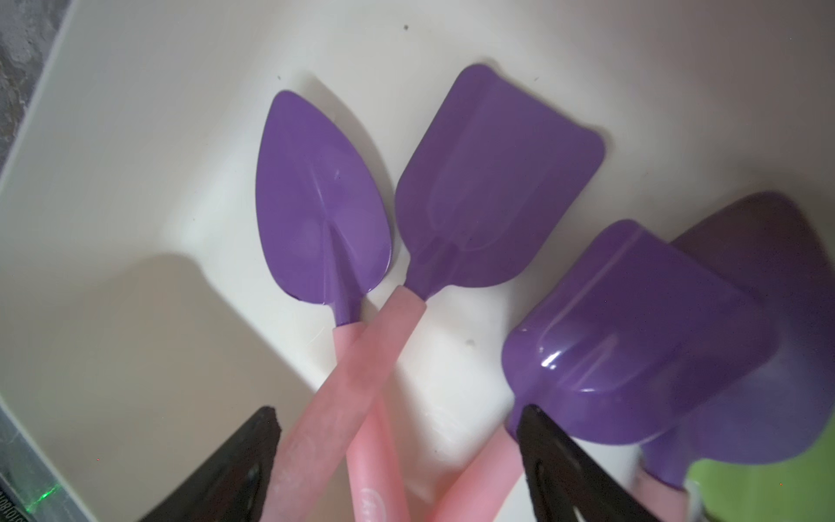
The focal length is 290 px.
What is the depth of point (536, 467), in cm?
8.5
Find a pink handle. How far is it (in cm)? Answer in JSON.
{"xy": [314, 446], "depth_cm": 11.6}
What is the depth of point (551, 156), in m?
0.130
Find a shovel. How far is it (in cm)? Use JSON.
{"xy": [502, 164], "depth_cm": 13.4}
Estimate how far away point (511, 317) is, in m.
0.145
